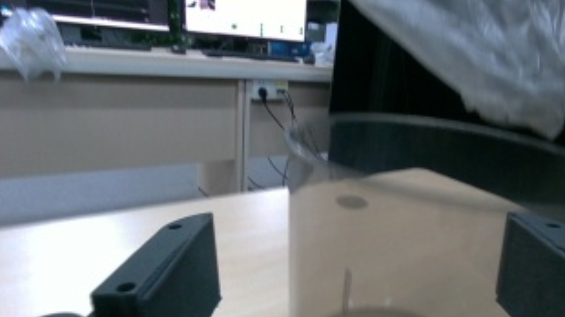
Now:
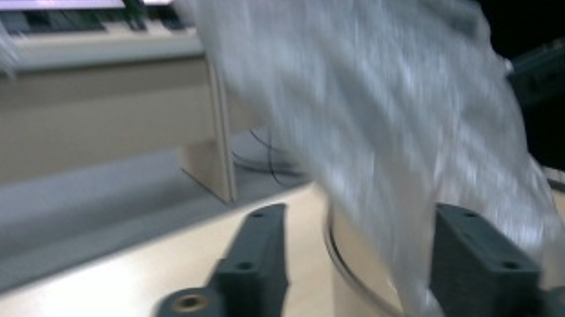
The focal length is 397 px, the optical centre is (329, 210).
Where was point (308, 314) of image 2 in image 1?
[276, 276]
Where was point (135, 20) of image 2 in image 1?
[177, 46]
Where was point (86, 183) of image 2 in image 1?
[106, 189]
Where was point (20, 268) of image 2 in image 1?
hidden
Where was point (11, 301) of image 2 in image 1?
[6, 232]
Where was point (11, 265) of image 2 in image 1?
hidden
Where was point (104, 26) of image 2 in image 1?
[149, 48]
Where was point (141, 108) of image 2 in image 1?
[168, 121]
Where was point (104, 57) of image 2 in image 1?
[143, 70]
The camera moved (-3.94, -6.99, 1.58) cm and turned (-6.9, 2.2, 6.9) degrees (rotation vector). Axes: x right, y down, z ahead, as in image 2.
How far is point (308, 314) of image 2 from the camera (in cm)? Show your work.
Same point in image 1: (276, 276)
Lens distortion: small
Corrected for the turn = (276, 276) rotated by (6.9, -2.2, -6.9) degrees = (267, 235)
Shift in y = 235 − 314 = -79 px
Pixels from centre = 235 − 210 = 25 px
Depth = (focal length × move down − pixels from centre × move ahead) ÷ shift = (397 × (-6.99) − 25 × 1.58) ÷ (-79) = (-2775.03 − 39.5) ÷ (-79) = -2814.53 ÷ (-79) = 35.6 cm
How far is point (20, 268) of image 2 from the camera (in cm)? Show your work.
Same point in image 1: hidden, so can't triangulate
Depth ≈ 141.5 cm
